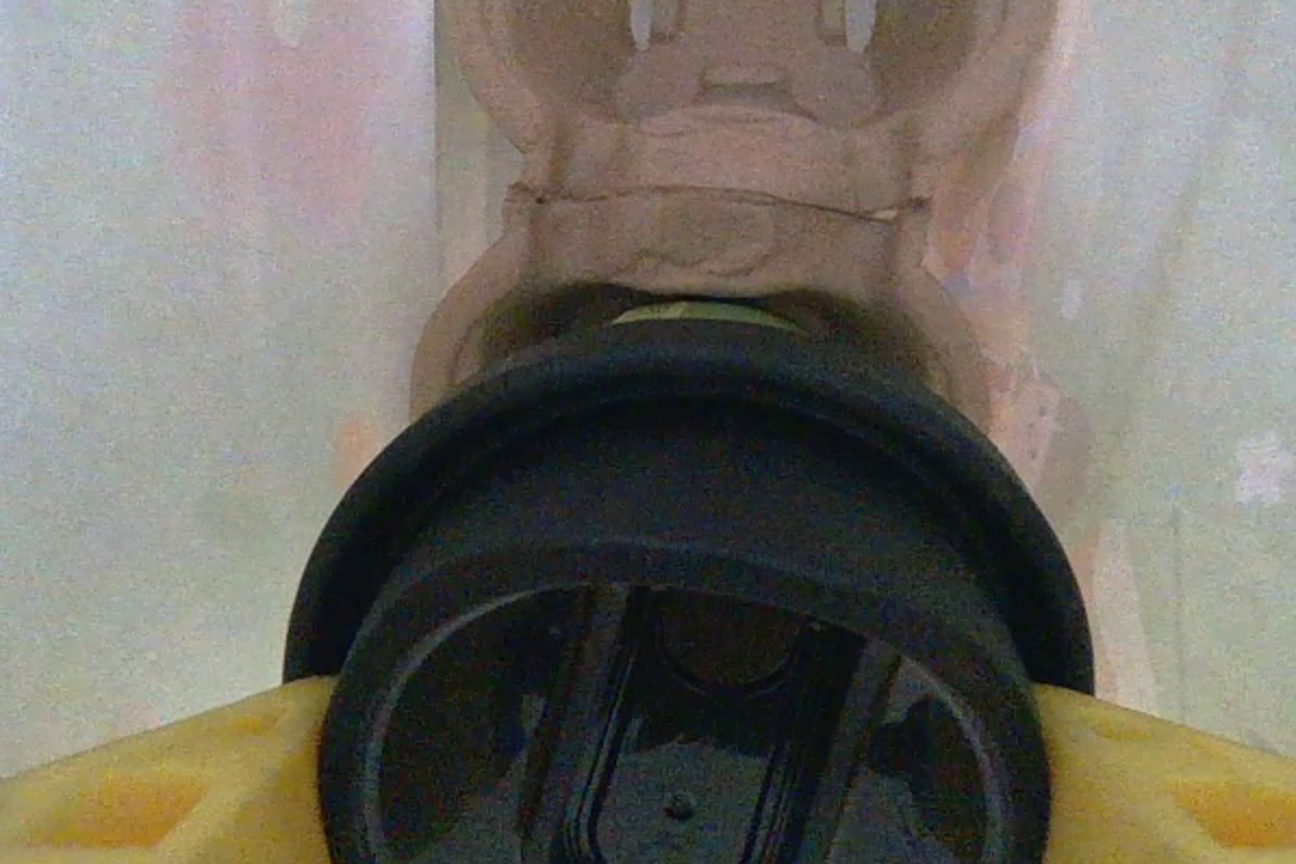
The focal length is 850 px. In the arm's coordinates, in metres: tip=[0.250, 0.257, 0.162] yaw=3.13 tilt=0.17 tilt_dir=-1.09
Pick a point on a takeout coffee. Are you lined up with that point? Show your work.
Takeout coffee: pixel (689, 654)
Spot straight below the gripper: (689, 726)
Error right in the picture: about 0.001 m
Error up in the picture: about 0.012 m
Picture right, in the arm's axes = (cos(yaw), sin(yaw)) = (cos(3.13), sin(3.13)) = (-1.000, 0.012)
Picture up, in the arm's axes = (-sin(yaw), cos(yaw)) = (-0.012, -1.000)
Move = error right * picture right + error up * picture up = 0.001 * (-1.000, 0.012) + 0.012 * (-0.012, -1.000) = (-0.001, -0.012) m
Target = tip + move = (0.250, 0.257) + (-0.001, -0.012) = (0.249, 0.245) m
Distance to move = sqrt((-0.001)^2 + (-0.012)^2) = 0.012 m
Lined up (within 0.02 m)? 0.012 < 0.02, so yes
